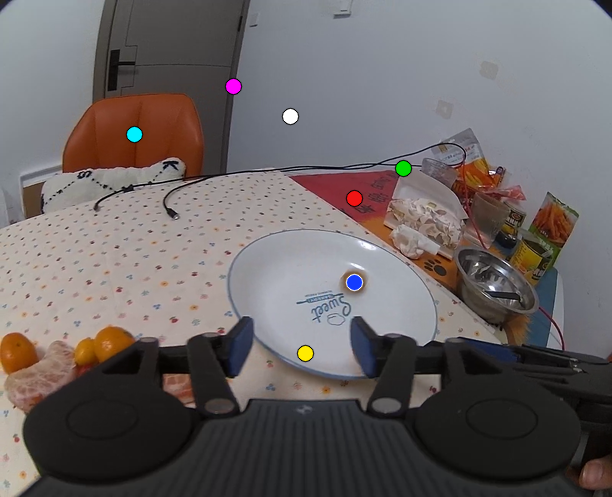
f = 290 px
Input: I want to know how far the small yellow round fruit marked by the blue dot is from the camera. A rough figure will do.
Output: ~305 mm.
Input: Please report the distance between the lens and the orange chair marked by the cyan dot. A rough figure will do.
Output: ~722 mm.
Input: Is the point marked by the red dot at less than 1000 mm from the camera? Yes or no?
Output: Yes.
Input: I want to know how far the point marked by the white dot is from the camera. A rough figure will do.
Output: ~1232 mm.
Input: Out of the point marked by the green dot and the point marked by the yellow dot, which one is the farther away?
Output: The point marked by the green dot.
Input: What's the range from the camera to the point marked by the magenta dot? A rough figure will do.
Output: ~1530 mm.
